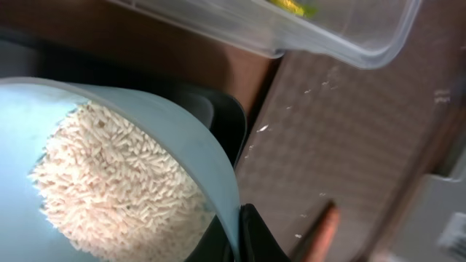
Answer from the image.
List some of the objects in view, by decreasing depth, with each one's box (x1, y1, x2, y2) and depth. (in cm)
orange carrot: [301, 206, 340, 262], 27.8 cm
black plastic tray: [0, 28, 247, 167], 13.6 cm
clear plastic container: [108, 0, 421, 68], 12.1 cm

